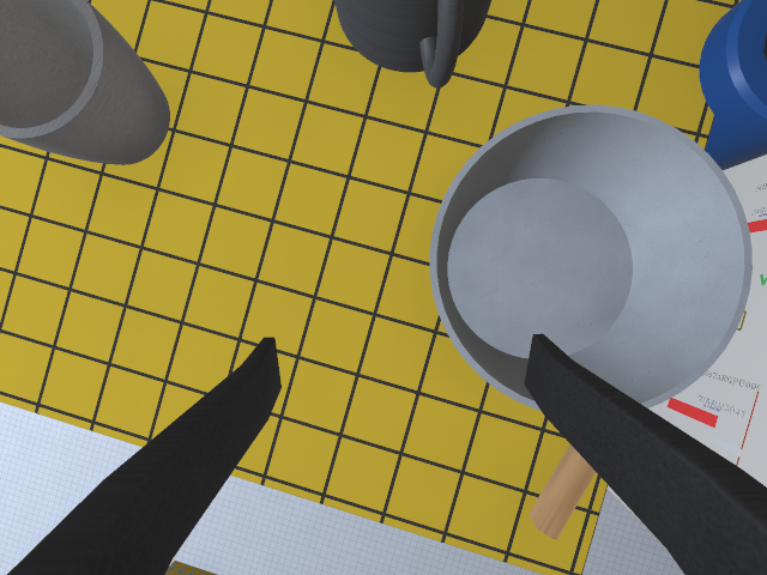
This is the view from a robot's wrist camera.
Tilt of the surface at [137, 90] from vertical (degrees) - 6°
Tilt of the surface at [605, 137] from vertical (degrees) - 10°
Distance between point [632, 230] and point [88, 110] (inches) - 11.4in
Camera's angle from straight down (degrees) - 3°
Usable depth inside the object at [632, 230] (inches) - 2.1in
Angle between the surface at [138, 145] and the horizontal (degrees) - 78°
